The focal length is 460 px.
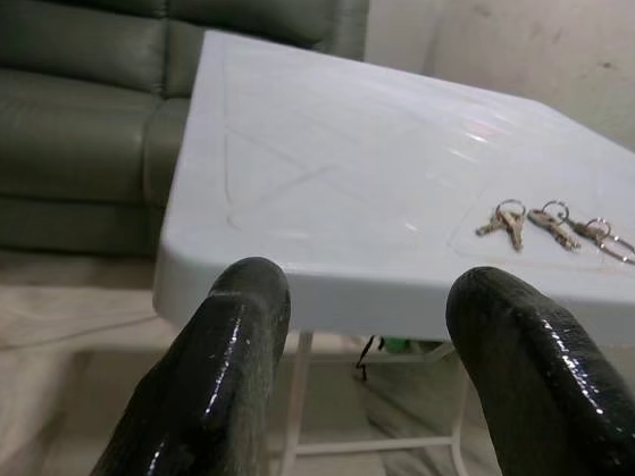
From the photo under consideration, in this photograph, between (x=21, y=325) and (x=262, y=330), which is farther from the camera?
(x=21, y=325)

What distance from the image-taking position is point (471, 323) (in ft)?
0.30

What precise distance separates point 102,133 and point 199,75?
21.16 inches

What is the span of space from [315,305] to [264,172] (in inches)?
5.57

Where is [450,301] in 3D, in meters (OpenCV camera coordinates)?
(0.030, 0.015, 0.103)

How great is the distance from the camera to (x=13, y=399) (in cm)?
90.2

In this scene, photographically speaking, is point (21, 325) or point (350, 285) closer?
point (350, 285)

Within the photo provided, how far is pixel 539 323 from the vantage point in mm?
70

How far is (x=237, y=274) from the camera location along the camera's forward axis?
9.3 centimetres

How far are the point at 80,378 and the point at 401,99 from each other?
0.84 metres

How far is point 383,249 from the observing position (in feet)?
0.93

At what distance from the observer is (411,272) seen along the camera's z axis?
26.5 centimetres

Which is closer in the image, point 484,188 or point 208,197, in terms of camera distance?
point 208,197

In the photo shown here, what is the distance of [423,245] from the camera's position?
0.30 m

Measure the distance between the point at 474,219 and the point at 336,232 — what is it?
13.1 cm

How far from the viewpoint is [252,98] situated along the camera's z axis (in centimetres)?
53.3

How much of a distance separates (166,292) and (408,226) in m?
0.17

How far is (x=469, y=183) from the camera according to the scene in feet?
1.41

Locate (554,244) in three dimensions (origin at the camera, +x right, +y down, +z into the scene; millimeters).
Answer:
(187, 6, 350)

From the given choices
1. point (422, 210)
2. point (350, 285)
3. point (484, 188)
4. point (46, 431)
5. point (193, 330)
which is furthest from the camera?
point (46, 431)

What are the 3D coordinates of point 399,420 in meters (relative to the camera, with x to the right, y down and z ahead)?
(0.183, 0.410, 1.005)

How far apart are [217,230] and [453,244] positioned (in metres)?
0.16

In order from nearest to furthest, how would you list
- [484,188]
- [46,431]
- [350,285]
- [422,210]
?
1. [350,285]
2. [422,210]
3. [484,188]
4. [46,431]
